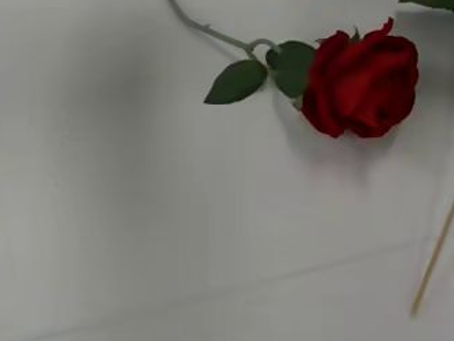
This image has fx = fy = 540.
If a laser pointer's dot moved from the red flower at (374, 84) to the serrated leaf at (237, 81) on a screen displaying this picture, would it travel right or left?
left
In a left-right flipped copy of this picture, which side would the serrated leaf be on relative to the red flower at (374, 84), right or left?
right
